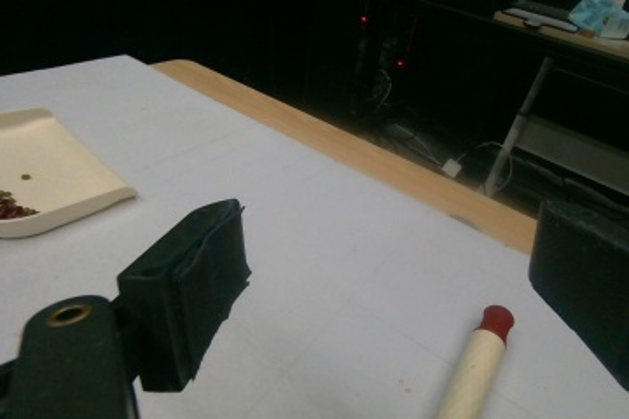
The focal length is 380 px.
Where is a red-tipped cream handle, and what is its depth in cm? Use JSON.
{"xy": [477, 362], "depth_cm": 23.3}
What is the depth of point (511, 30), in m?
0.923
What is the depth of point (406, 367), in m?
0.246
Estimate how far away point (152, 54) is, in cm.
113.0
